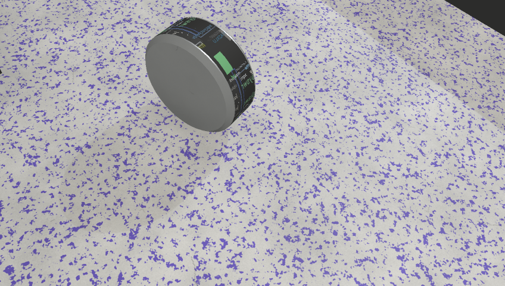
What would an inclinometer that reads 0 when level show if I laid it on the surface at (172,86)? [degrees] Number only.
90
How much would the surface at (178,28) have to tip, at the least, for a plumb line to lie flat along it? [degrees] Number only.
68
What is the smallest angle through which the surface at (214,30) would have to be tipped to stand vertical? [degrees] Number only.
79
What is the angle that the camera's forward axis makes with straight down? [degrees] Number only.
39
